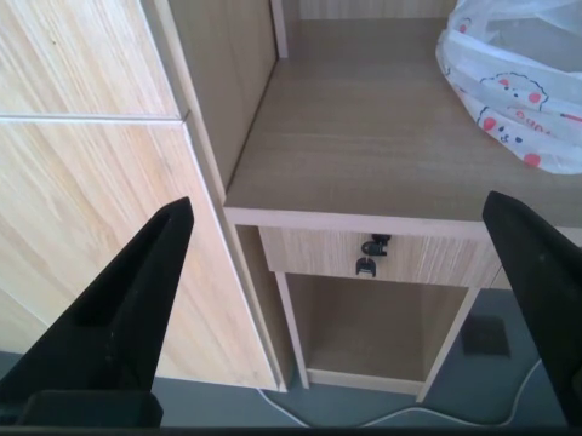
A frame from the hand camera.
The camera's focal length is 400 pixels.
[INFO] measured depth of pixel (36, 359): 7.5 centimeters.
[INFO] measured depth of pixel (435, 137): 47.5 centimeters.
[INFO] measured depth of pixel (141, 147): 38.1 centimeters.
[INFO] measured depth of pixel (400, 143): 47.3 centimeters.
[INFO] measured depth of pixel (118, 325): 8.2 centimeters.
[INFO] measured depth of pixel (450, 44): 44.5 centimeters.
